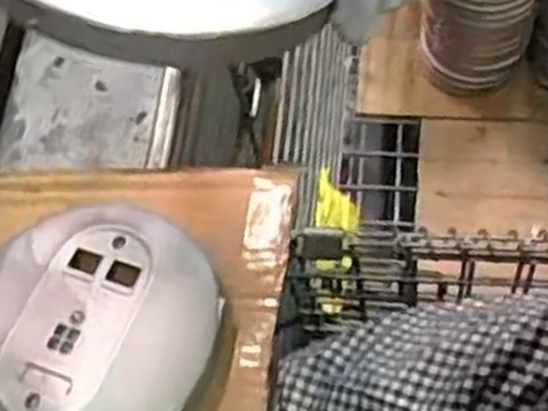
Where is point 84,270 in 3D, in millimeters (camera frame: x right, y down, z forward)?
(-97, 33, 461)

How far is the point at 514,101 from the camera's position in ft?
3.812

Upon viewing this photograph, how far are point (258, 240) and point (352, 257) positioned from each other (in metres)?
0.350

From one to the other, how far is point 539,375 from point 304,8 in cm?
35.9

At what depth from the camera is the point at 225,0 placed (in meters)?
0.294

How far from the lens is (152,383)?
0.429 m

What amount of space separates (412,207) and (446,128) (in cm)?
11.8

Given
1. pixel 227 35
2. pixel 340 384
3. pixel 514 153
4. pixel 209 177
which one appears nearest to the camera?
pixel 227 35

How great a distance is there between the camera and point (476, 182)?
3.781 feet

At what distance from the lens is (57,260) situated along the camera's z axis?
466 millimetres

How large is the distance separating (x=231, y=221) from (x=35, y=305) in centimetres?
10.9

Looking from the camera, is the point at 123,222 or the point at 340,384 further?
the point at 340,384

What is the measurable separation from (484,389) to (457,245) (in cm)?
19.5

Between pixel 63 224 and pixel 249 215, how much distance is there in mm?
98

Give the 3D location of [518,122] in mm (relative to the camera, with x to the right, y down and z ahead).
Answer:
(322, -110, 1162)

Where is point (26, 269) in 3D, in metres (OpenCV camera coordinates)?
(-0.129, 0.033, 0.470)

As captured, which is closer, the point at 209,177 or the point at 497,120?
the point at 209,177

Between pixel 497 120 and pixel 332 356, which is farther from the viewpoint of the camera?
pixel 497 120

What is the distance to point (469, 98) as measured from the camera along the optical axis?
1169mm

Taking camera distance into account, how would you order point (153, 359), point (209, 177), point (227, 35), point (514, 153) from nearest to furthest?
point (227, 35), point (153, 359), point (209, 177), point (514, 153)

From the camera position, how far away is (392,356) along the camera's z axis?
2.194 feet

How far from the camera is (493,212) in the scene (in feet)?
3.743

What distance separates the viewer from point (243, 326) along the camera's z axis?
1.472 feet
